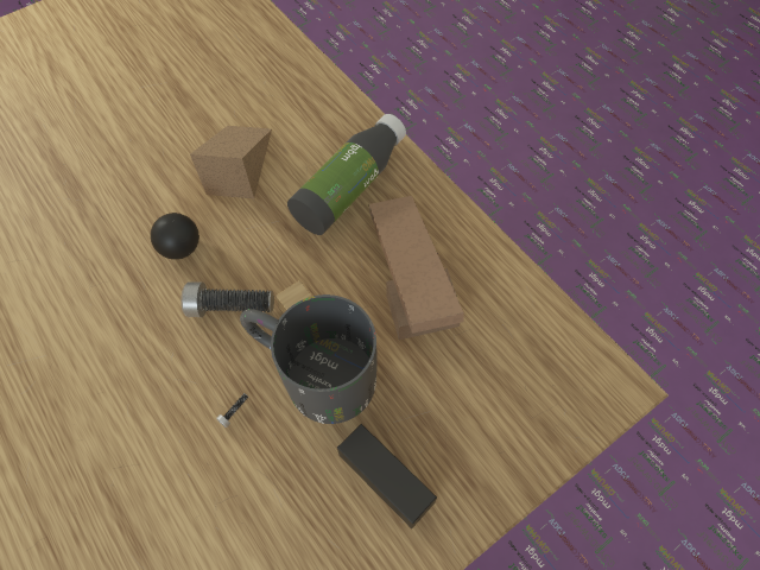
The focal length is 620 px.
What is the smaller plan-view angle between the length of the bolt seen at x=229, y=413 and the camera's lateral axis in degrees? 53
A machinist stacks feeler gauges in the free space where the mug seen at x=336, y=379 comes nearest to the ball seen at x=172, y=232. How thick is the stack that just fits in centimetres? 10
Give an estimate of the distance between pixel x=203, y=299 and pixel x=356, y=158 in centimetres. 19
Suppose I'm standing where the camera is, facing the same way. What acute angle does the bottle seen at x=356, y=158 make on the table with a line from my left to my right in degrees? 53
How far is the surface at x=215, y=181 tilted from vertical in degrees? 0
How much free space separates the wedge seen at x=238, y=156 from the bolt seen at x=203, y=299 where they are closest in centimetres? 11
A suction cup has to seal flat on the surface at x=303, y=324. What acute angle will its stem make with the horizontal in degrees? 1
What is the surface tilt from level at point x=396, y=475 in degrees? 0
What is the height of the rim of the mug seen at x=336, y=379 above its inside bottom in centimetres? 7
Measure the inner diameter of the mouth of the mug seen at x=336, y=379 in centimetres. 7
